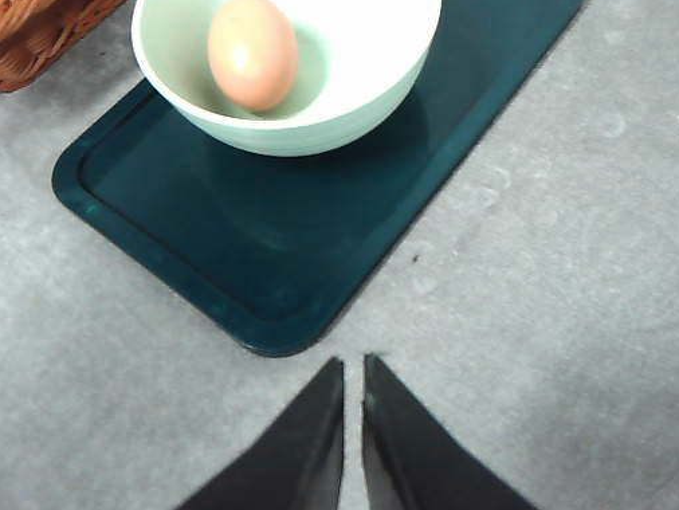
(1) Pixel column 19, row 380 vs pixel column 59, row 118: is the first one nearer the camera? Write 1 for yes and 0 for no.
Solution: 1
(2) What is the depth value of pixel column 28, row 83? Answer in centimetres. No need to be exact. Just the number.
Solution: 33
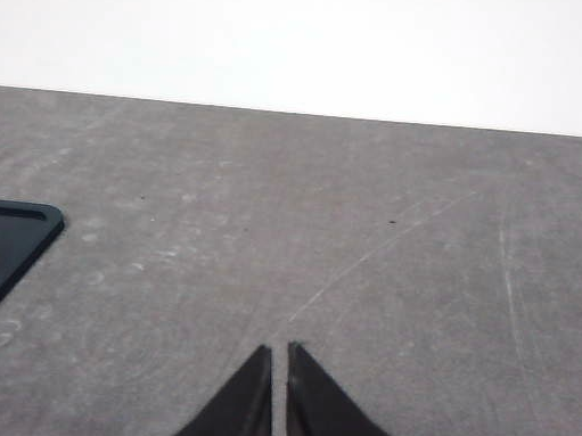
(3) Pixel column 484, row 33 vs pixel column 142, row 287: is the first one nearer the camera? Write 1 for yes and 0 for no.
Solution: 0
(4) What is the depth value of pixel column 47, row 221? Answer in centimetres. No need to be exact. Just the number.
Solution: 41
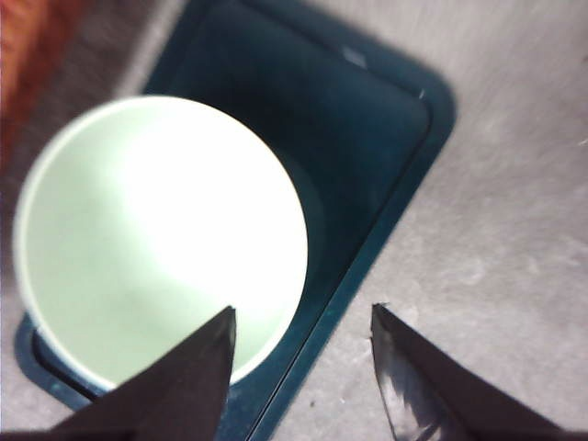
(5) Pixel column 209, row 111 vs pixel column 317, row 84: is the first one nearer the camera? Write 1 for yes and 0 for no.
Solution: 1
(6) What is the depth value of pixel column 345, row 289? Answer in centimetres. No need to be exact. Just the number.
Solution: 23
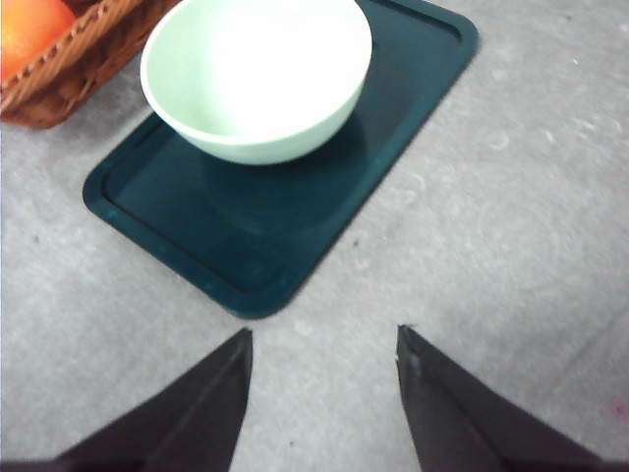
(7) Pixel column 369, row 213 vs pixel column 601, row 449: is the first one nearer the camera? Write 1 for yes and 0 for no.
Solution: 0
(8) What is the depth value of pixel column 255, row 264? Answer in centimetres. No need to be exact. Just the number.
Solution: 26
